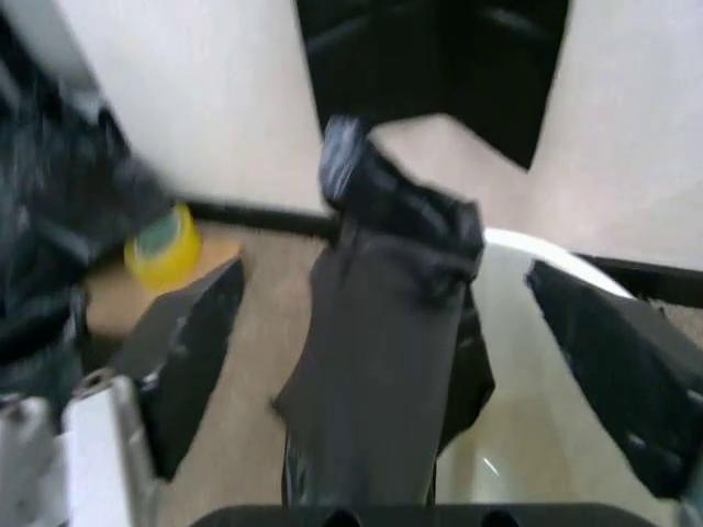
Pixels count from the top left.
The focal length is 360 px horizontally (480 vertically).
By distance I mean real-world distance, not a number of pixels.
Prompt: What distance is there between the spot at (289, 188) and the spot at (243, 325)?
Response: Just about 20.5cm.

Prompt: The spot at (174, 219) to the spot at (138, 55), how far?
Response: They're about 21.2cm apart.

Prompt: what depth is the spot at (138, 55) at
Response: Roughly 59.5cm from the viewpoint.

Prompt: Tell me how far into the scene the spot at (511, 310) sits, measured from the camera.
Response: That's 30.7cm.

